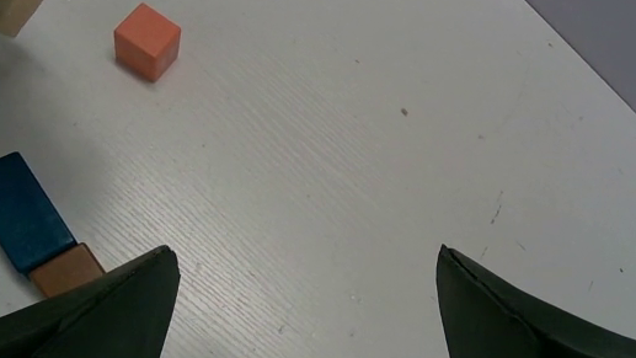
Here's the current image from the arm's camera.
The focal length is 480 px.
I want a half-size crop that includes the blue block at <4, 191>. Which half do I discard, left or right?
right
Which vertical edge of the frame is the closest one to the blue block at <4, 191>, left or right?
left
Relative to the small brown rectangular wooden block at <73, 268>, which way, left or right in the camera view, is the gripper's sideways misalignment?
right
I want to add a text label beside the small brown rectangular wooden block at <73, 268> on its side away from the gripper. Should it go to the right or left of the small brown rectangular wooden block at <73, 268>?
left
